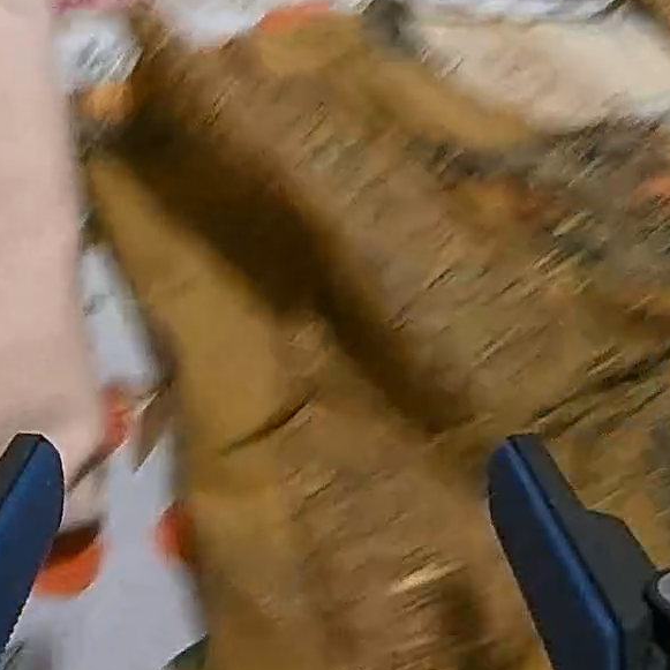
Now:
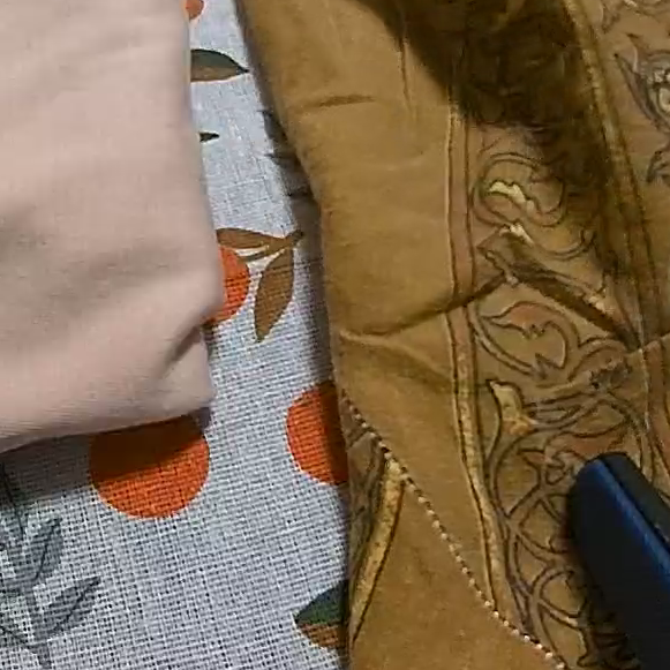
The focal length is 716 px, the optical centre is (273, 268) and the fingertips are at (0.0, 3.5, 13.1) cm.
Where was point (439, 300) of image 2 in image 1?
[262, 425]
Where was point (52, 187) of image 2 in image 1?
out of view
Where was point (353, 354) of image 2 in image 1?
[204, 469]
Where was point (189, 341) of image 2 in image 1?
[84, 471]
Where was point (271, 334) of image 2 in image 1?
[146, 460]
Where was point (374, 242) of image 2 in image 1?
[213, 390]
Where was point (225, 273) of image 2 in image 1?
[109, 420]
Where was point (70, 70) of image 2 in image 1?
out of view
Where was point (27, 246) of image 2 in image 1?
out of view
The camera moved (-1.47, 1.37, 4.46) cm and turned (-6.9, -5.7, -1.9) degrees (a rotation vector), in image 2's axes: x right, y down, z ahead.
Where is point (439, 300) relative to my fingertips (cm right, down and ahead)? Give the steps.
Match in image 1: (262, 425)
Lens distortion: small
With the camera's turn undone = (262, 425) rotated by (6.9, 5.7, 1.9) degrees = (329, 338)
Shift in x = 329 - 439 = -110 px
Pixels from centre = 329 - 273 = 56 px
Depth = (focal length × move right - pixels from centre × move ahead) / shift = (716 × (-1.47) - 56 × 4.46) / (-110) = (-1052.52 - 249.76) / (-110) = -1302.28 / (-110) = 11.8 cm
Right of the camera = (x - centre x) × depth / focal length = (439 - 273) × 11.8 / 716 = 2.7 cm
Down from the camera = (y - centre y) × depth / focal length = (300 - 268) × 11.8 / 716 = 0.5 cm
From the fingertips = (right, down, depth) - fingertips = (2.7, 0.5, 11.8) - (0.0, 3.5, 13.1) = (2.7, -3.0, -1.3) cm
Between the fingers? no
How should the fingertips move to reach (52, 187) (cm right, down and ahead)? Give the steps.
Match in image 1: out of view, so can't triangulate
Depth ≈ 11.8 cm
Right of the camera ≈ -3.8 cm
Down from the camera ≈ -1.4 cm
From the fingertips = (right, down, depth) - fingertips = (-3.8, -1.4, 11.8) - (0.0, 3.5, 13.1) = (-3.8, -4.9, -1.3) cm
Between the fingers? no
